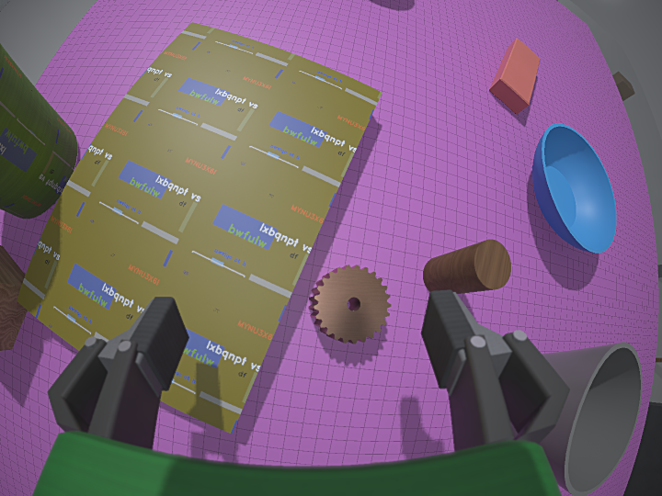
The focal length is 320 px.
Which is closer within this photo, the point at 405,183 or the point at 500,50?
the point at 405,183

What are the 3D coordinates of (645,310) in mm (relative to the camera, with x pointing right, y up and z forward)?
(400, -79, 252)

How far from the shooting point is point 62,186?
147 mm

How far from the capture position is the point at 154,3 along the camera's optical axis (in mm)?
194

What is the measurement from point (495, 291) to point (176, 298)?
202 mm

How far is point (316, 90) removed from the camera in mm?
180

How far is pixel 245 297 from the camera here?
14.9 cm

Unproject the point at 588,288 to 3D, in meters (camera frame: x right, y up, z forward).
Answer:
(0.244, -0.039, 0.227)

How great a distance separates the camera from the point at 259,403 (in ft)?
0.52

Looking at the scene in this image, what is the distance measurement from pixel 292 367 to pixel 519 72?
320 mm

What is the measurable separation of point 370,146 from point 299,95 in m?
0.06

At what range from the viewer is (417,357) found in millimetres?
182

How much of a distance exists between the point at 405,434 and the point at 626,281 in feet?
1.02

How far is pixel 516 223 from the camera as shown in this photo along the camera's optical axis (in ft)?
0.71

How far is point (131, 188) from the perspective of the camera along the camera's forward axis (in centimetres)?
14.6

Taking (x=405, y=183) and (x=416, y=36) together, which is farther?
(x=416, y=36)
